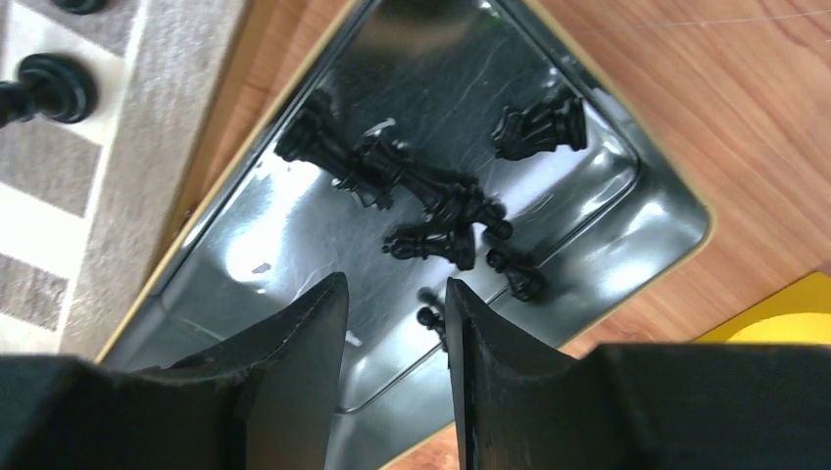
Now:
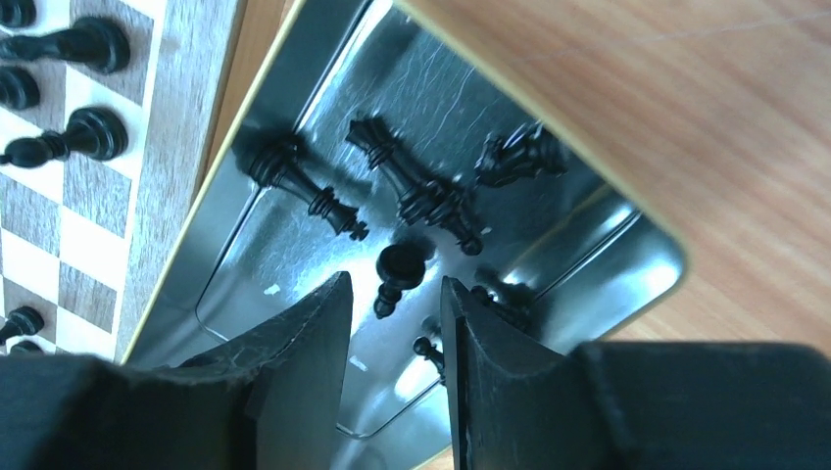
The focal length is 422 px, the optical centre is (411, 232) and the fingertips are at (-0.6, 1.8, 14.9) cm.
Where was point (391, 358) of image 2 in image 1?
[387, 329]
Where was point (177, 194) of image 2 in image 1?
[165, 165]
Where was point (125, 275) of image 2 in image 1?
[82, 261]
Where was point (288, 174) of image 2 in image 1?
[318, 148]
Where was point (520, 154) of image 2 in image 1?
[546, 128]
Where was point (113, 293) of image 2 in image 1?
[62, 282]
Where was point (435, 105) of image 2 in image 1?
[459, 76]
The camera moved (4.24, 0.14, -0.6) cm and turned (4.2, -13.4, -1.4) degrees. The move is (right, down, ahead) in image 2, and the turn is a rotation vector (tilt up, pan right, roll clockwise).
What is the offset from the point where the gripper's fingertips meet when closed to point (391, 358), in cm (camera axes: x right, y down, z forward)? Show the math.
Same point in image 1: (387, 329)
Lens distortion: small
With the camera's turn undone = (387, 329) rotated by (-4.2, 13.4, 1.4) degrees = (484, 364)
Parallax in x = 484 - 391 = 93 px
Pixels from centre = 484 - 411 = 73 px
Depth = (focal length · move right - pixels from centre · move ahead) / parallax = (422 · 4.24 - 73 · (-0.6)) / 93 = (1789.28 - (-43.8)) / 93 = 1833.08 / 93 = 19.7 cm
Right of the camera = (x - centre x) · depth / focal length = (391 - 411) · 19.7 / 422 = -0.9 cm
Down from the camera = (y - centre y) · depth / focal length = (358 - 232) · 19.7 / 422 = 5.9 cm
From the fingertips = (right, down, depth) - fingertips = (-0.9, 5.9, 19.7) - (-0.6, 1.8, 14.9) = (-0.3, 4.1, 4.8) cm
Would the fingertips close on that exact spot? no
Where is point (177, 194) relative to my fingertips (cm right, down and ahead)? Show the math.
Same point in image 1: (165, 165)
Lens distortion: small
With the camera's turn undone = (165, 165) rotated by (-4.2, 13.4, 1.4) degrees = (286, 197)
Parallax in x = 286 - 177 = 109 px
Pixels from centre = 286 - 411 = -125 px
Depth = (focal length · move right - pixels from centre · move ahead) / parallax = (422 · 4.24 - (-125) · (-0.6)) / 109 = (1789.28 - 75) / 109 = 1714.28 / 109 = 15.7 cm
Right of the camera = (x - centre x) · depth / focal length = (177 - 411) · 15.7 / 422 = -8.7 cm
Down from the camera = (y - centre y) · depth / focal length = (194 - 232) · 15.7 / 422 = -1.4 cm
From the fingertips = (right, down, depth) - fingertips = (-8.7, -1.4, 15.7) - (-0.6, 1.8, 14.9) = (-8.1, -3.2, 0.8) cm
Would the fingertips close on that exact spot? no
